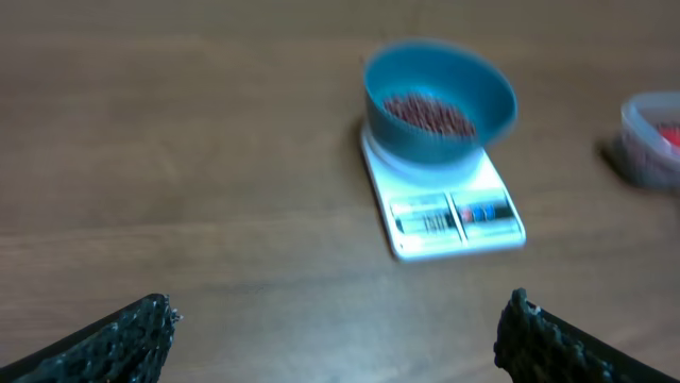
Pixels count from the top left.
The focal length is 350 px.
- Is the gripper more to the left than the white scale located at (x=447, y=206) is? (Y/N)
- Y
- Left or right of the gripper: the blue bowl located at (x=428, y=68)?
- right
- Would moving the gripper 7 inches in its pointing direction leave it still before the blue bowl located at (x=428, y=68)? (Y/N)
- Y
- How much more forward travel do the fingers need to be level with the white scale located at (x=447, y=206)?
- around 261 millimeters
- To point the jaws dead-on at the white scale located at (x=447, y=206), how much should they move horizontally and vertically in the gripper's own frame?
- 117 millimeters to the right, 108 millimeters down
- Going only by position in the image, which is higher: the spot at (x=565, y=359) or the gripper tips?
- the gripper tips
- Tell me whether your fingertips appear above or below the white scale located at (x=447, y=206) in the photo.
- below
